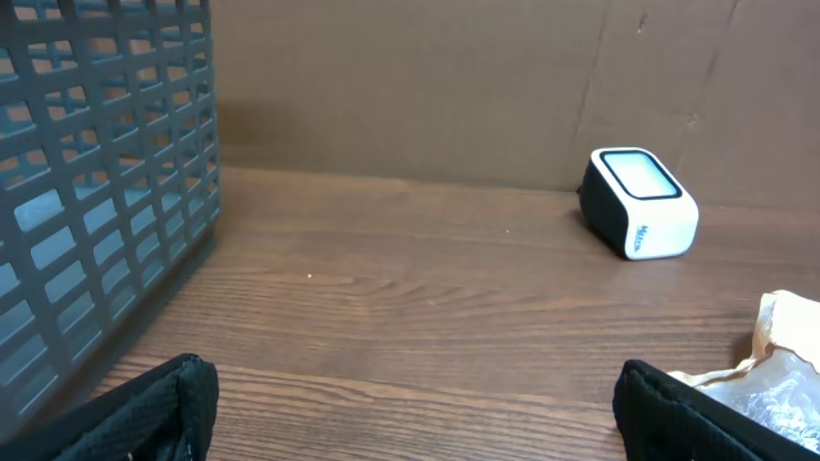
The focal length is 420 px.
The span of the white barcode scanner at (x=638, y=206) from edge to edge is 145 mm.
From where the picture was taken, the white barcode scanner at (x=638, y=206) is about 433 mm away.
